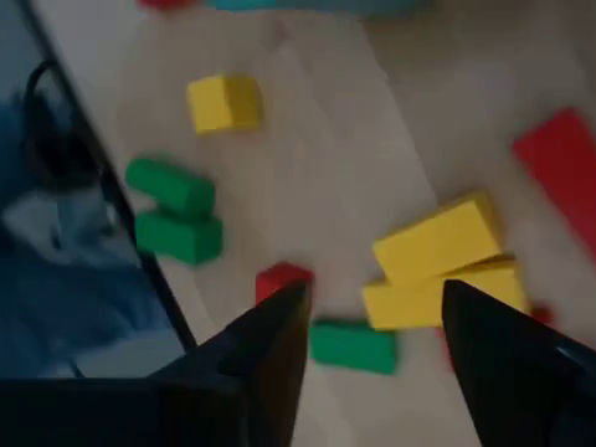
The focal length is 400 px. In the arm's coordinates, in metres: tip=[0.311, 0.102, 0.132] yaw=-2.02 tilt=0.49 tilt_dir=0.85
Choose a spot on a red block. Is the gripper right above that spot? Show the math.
Red block: pixel (560, 153)
Spot straight below the gripper: (454, 220)
Error right in the image ≈ 0.043 m
Error up in the image ≈ 0.033 m
Image right, in the arm's axes = (cos(yaw), sin(yaw)) = (cos(-2.02), sin(-2.02)) = (-0.434, -0.901)
Image up, in the arm's axes = (-sin(yaw), cos(yaw)) = (0.901, -0.434)
Move = error right * image right + error up * image up = 0.043 * (-0.434, -0.901) + 0.033 * (0.901, -0.434) = (0.011, -0.053) m
Goal = tip + move = (0.311, 0.102) + (0.011, -0.053) = (0.322, 0.049) m
Length of the move = sqrt(0.011^2 + (-0.053)^2) = 0.054 m
Lined up (within 0.02 m)? 0.054 >= 0.02, so no
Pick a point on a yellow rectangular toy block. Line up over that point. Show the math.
Yellow rectangular toy block: pixel (452, 240)
Spot straight below the gripper: (454, 220)
Error right in the image ≈ -0.001 m
Error up in the image ≈ -0.010 m
Image right, in the arm's axes = (cos(yaw), sin(yaw)) = (cos(-2.02), sin(-2.02)) = (-0.434, -0.901)
Image up, in the arm's axes = (-sin(yaw), cos(yaw)) = (0.901, -0.434)
Move = error right * image right + error up * image up = -0.001 * (-0.434, -0.901) + (-0.010) * (0.901, -0.434) = (-0.009, 0.005) m
Goal = tip + move = (0.311, 0.102) + (-0.009, 0.005) = (0.302, 0.107) m
Length of the move = sqrt((-0.009)^2 + 0.005^2) = 0.010 m
Lined up already (within 0.02 m)? 0.010 < 0.02, so yes
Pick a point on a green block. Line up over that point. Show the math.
Green block: pixel (348, 345)
Spot straight below the gripper: (454, 220)
Error right in the image ≈ -0.065 m
Error up in the image ≈ -0.093 m
Image right, in the arm's axes = (cos(yaw), sin(yaw)) = (cos(-2.02), sin(-2.02)) = (-0.434, -0.901)
Image up, in the arm's axes = (-sin(yaw), cos(yaw)) = (0.901, -0.434)
Move = error right * image right + error up * image up = -0.065 * (-0.434, -0.901) + (-0.093) * (0.901, -0.434) = (-0.056, 0.099) m
Goal = tip + move = (0.311, 0.102) + (-0.056, 0.099) = (0.255, 0.201) m
Length of the move = sqrt((-0.056)^2 + 0.099^2) = 0.114 m
Lined up already (within 0.02 m)? 0.114 >= 0.02, so no
